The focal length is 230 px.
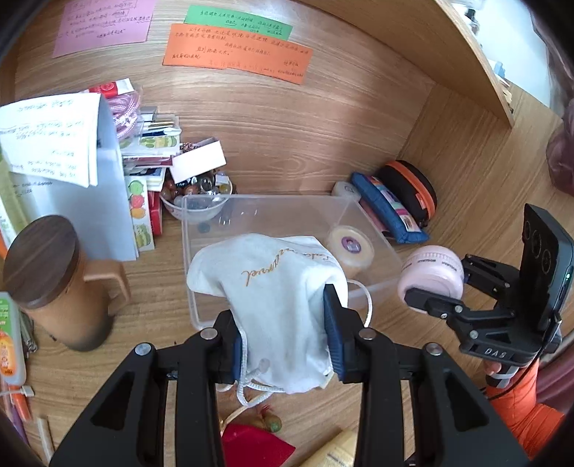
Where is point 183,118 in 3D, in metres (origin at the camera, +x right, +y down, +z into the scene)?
(-0.149, -0.164, 0.268)

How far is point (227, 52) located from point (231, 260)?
282 mm

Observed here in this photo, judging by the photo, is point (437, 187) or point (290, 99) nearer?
point (290, 99)

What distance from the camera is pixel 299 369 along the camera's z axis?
86 millimetres

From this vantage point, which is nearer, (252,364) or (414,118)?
(252,364)

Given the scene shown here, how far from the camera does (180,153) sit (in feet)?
0.83

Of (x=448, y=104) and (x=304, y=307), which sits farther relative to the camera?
(x=448, y=104)

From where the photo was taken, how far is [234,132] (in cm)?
32.0

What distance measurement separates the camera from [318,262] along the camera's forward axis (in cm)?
11.4

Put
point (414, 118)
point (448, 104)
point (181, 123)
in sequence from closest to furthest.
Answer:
point (181, 123)
point (448, 104)
point (414, 118)

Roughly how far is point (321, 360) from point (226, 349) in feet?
0.15

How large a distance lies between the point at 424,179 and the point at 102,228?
0.55 meters

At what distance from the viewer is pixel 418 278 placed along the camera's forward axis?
155 mm

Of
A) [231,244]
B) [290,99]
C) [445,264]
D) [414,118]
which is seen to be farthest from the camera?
[414,118]

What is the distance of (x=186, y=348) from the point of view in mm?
69

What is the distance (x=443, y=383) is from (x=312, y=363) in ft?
0.19

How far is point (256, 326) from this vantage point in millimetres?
88

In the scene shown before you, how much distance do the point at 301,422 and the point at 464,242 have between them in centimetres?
44.3

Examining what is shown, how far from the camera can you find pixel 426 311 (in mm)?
152

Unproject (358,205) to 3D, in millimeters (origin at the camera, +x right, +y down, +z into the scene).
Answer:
(112, -45, 340)

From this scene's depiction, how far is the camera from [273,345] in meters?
0.09

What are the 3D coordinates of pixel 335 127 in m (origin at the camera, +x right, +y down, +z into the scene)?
(0.091, -0.199, 0.384)

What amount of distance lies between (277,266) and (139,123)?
9.33 inches
